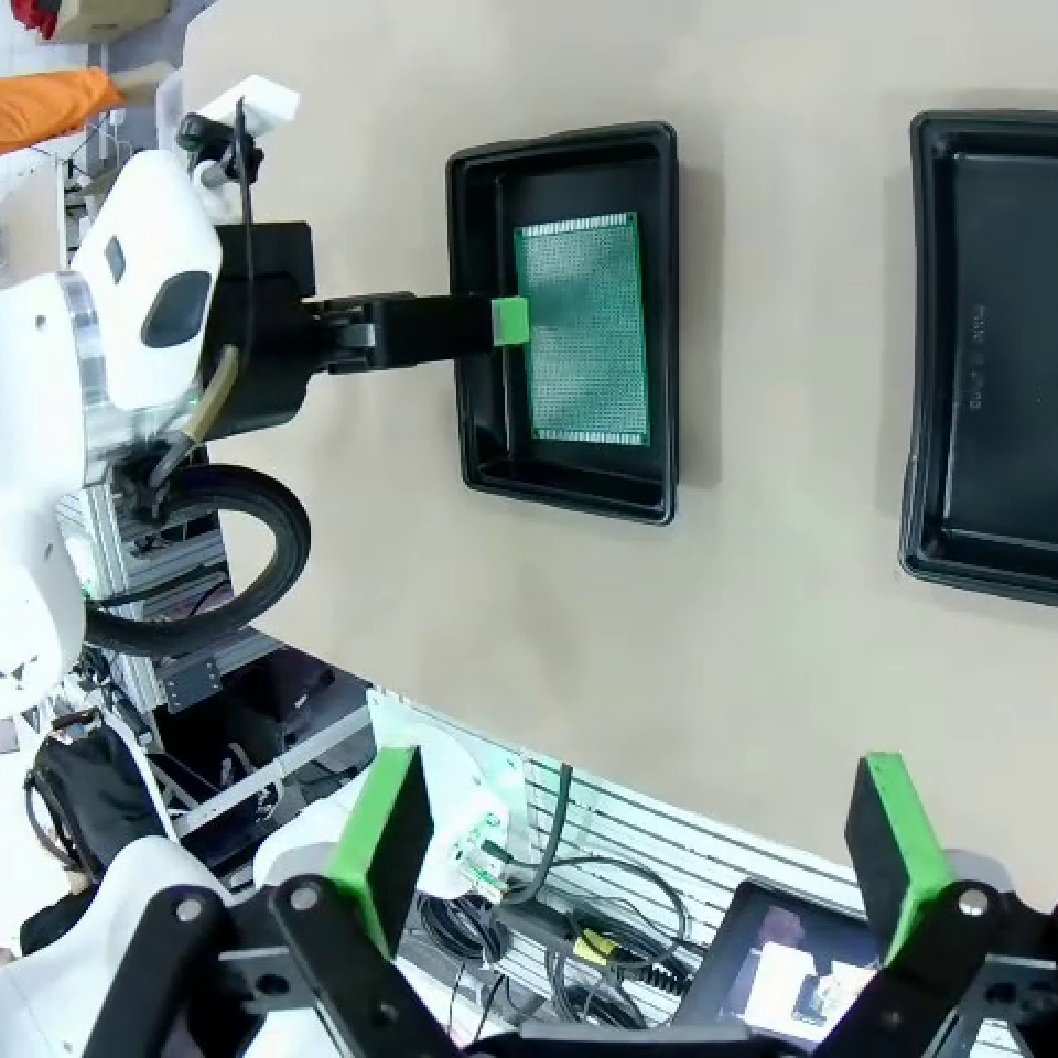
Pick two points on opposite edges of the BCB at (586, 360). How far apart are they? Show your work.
Real size ≈ 12.1 cm
Endpoints: (574, 218), (594, 442)
Size in the image = √((594 − 574)² + (442 − 218)²) = 225 px
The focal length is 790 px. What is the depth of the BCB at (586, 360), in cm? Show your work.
Depth = focal length × real size ÷ size in the image = 790 × 12.1 ÷ 225 = 42.5 cm
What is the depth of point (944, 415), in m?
0.305
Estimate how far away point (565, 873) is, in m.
0.791
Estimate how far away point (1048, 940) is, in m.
0.092
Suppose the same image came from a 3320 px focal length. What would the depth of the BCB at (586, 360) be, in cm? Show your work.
Depth = focal length × real size ÷ size in the image = 3320 × 12.1 ÷ 225 = 178.5 cm
